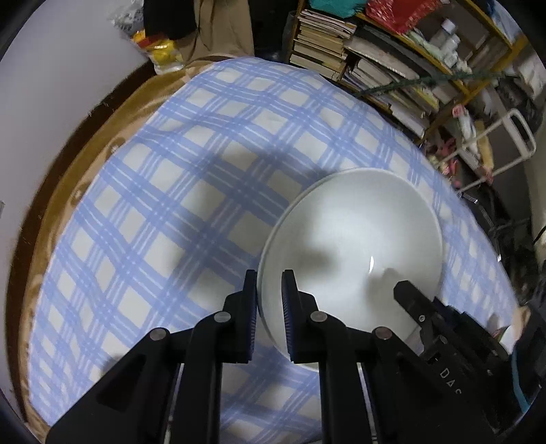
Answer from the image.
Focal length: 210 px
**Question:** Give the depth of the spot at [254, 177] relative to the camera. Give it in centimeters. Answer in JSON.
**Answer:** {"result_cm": 18.2}

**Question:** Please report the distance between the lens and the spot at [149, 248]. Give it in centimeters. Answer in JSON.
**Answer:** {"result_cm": 15.8}

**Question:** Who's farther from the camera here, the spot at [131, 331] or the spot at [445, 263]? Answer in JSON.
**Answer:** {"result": "spot at [445, 263]"}

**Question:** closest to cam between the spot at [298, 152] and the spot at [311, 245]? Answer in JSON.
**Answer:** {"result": "spot at [311, 245]"}

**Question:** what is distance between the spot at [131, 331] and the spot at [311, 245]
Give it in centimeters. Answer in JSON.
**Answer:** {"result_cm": 17.6}

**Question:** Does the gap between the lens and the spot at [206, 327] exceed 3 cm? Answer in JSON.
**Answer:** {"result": true}

